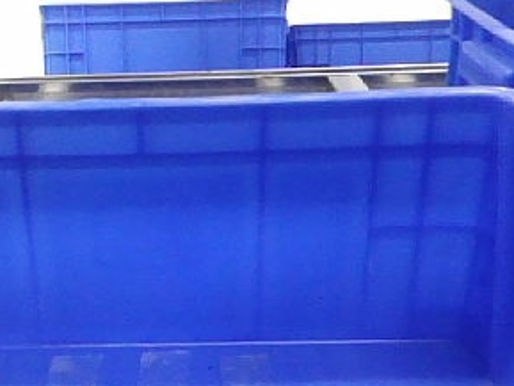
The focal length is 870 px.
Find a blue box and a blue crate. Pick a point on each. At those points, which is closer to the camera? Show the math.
Blue box: pixel (418, 41), depth ≈ 187.1 cm
Blue crate: pixel (235, 32), depth ≈ 153.7 cm
Comparison: 153.7 < 187.1
Closer: blue crate
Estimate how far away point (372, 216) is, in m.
0.52
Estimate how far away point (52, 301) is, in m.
0.55
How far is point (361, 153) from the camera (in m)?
0.50
